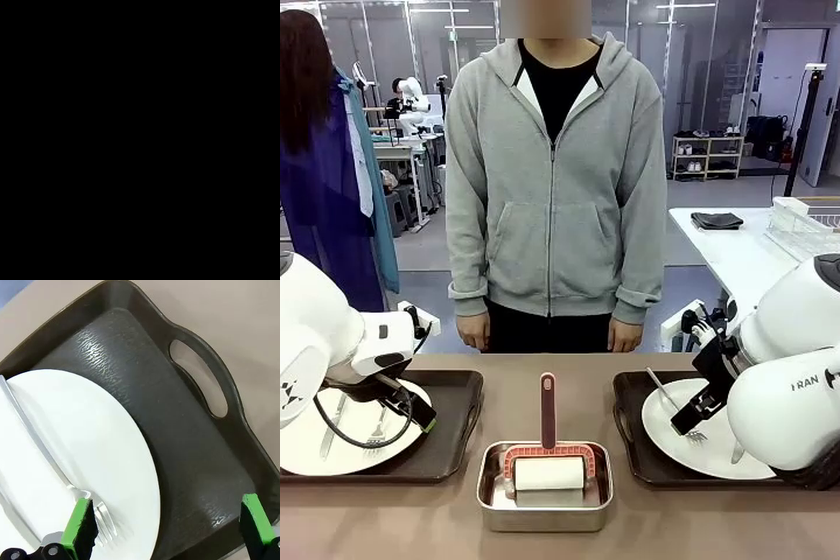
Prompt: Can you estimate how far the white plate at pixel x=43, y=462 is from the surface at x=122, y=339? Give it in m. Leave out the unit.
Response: 0.152

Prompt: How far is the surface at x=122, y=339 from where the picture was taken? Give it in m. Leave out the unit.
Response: 0.270

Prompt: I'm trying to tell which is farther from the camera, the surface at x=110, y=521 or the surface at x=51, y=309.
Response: surface at x=51, y=309

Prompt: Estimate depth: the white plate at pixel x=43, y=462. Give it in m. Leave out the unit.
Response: 0.253

